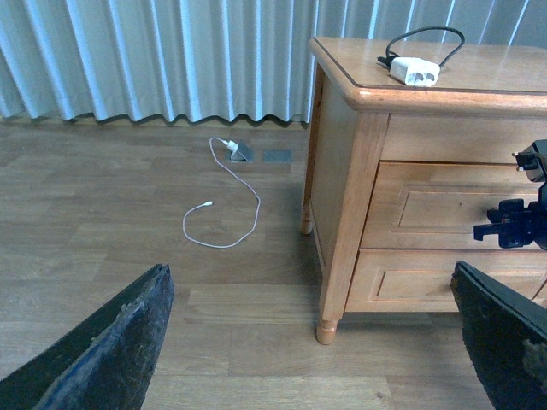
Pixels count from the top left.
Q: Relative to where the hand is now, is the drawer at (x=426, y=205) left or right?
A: right
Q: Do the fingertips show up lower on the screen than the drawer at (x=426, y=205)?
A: yes
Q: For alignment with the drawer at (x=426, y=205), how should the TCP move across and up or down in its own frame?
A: right by 208 millimeters and down by 165 millimeters
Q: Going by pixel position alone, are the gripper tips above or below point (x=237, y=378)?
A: above
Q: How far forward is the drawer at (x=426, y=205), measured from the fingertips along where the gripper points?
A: 342 millimeters
